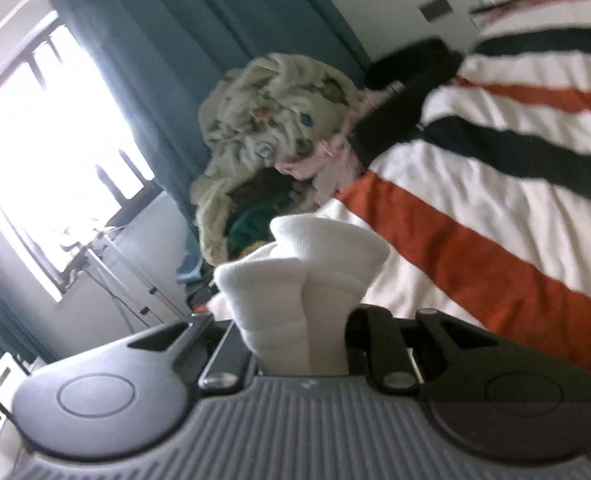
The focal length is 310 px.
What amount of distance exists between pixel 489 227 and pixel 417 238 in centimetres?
9.8

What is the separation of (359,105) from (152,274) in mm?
1372

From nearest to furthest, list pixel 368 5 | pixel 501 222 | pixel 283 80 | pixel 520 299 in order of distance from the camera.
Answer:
pixel 520 299 → pixel 501 222 → pixel 283 80 → pixel 368 5

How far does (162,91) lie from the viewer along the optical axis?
1354 mm

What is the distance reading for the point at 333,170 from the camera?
110.6 cm

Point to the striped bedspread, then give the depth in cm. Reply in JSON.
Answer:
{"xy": [491, 228], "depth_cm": 31.0}

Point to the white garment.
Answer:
[305,285]

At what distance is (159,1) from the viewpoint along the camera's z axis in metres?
1.21

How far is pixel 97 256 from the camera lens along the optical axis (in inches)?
54.71

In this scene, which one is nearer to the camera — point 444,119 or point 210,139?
point 444,119

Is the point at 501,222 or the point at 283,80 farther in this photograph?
the point at 283,80

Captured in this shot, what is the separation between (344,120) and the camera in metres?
1.16

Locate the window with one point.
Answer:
(46, 149)

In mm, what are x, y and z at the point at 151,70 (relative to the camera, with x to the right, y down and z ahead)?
(-775, -874, 1301)

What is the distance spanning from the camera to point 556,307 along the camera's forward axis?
193mm

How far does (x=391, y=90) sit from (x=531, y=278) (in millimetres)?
1303

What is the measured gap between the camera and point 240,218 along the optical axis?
117.6 centimetres

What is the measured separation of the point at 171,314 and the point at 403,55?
1.86 m

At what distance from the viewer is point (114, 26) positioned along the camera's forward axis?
1.15 meters

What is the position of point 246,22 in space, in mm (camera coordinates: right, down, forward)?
(-295, -1216, 1387)
